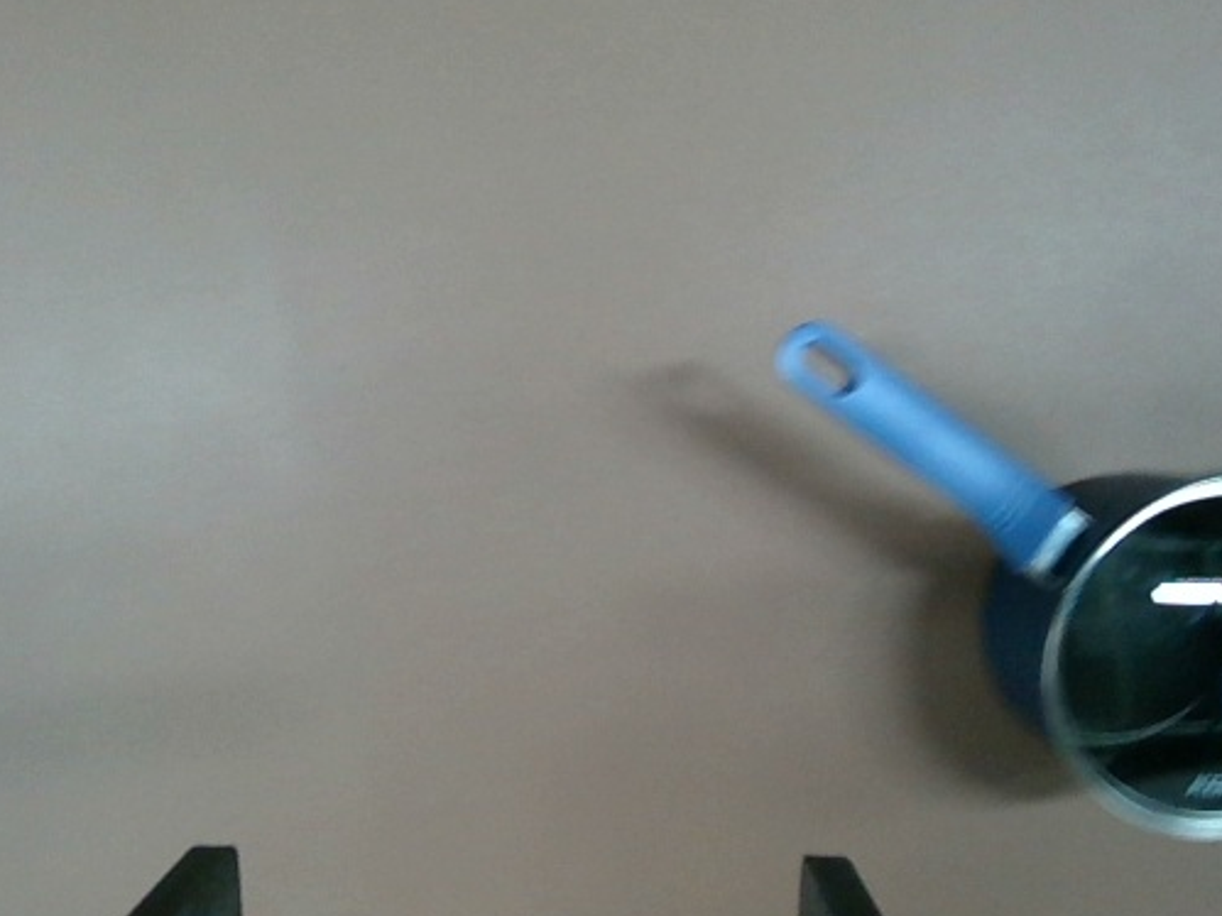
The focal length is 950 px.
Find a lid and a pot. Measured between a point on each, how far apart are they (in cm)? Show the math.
Lid: pixel (1130, 684), depth ≈ 47.7 cm
Pot: pixel (1169, 618), depth ≈ 46.2 cm
Difference across the image ≈ 3.6 cm
Depth difference = 47.7 - 46.2 = 1.5 cm
Straight-line distance = √(difference across the image² + depth difference²) = √(3.6² + 1.5²) = 3.9 cm
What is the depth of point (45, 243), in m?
0.48
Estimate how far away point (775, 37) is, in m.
0.47
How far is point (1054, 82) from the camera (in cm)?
48.0
